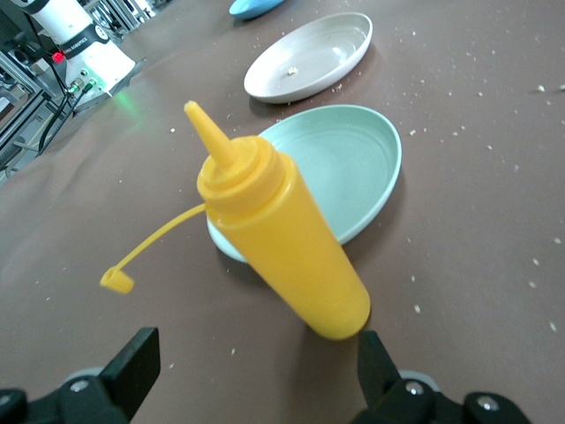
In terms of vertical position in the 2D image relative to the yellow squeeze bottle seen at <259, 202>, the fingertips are further down.
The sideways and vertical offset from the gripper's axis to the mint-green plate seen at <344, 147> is 7.4 cm to the right and 10.4 cm up.
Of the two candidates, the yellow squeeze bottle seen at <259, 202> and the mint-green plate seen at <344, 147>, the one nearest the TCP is the yellow squeeze bottle.
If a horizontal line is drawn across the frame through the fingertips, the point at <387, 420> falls below it.
